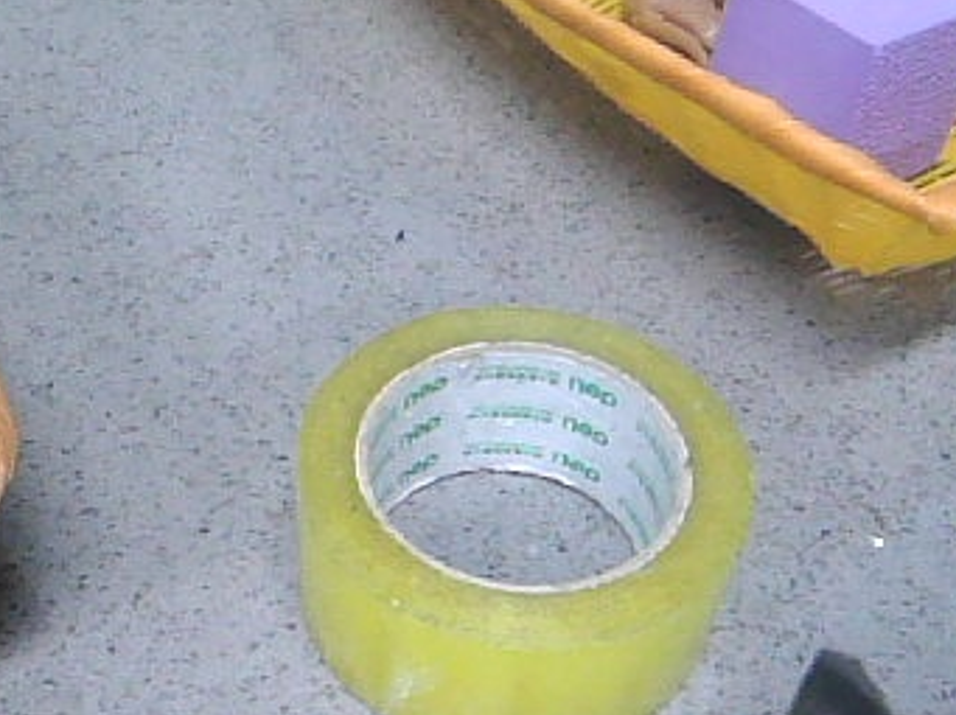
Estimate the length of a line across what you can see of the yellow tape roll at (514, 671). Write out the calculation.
Actual size ~ 10.3 cm
Opposite edges: (301, 532), (744, 532)
Size in the image = 744 - 301 = 443 px
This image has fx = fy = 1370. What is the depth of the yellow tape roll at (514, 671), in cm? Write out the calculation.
Distance = focal length * actual size / size in the image = 1370 * 10.3 / 443 = 31.9 cm
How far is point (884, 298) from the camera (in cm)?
44.5
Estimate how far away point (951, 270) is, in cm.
45.5
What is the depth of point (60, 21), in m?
0.531
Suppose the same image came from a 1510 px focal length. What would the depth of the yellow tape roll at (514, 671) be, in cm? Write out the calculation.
Distance = focal length * actual size / size in the image = 1510 * 10.3 / 443 = 35.1 cm
